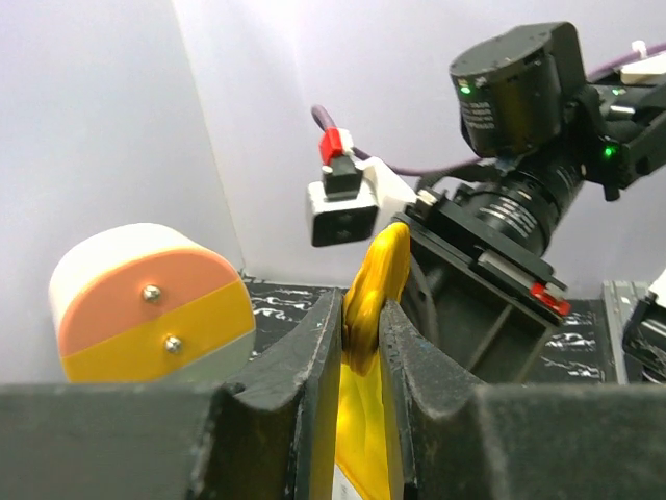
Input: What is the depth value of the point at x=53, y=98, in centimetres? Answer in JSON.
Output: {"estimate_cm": 66.1}
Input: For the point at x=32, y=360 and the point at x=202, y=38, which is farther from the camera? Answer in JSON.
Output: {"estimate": "point at x=202, y=38"}
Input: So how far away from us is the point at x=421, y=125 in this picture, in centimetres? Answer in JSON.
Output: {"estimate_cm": 73.9}
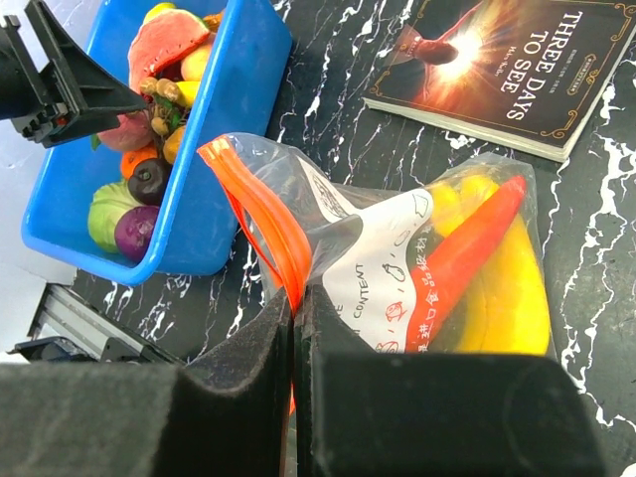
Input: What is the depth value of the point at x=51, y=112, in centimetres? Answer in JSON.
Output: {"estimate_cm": 37.7}
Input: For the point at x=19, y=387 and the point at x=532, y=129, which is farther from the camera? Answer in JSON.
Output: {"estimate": "point at x=532, y=129"}
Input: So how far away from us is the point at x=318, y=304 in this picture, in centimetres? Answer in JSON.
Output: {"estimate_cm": 12.2}
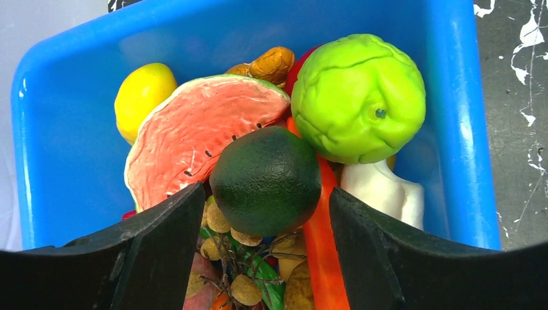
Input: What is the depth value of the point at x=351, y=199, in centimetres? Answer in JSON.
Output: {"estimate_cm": 11.9}
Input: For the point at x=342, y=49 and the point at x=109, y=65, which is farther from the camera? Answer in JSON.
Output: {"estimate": "point at x=109, y=65"}
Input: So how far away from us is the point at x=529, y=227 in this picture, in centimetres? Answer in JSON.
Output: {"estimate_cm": 20.4}
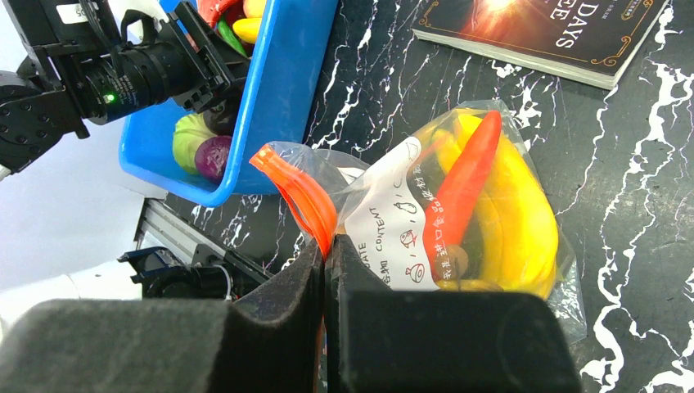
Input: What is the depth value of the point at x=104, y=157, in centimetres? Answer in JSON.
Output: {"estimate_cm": 65.1}
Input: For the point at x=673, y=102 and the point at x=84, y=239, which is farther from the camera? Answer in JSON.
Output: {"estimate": "point at x=84, y=239"}
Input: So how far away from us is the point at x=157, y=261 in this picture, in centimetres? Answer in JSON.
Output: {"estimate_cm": 45.7}
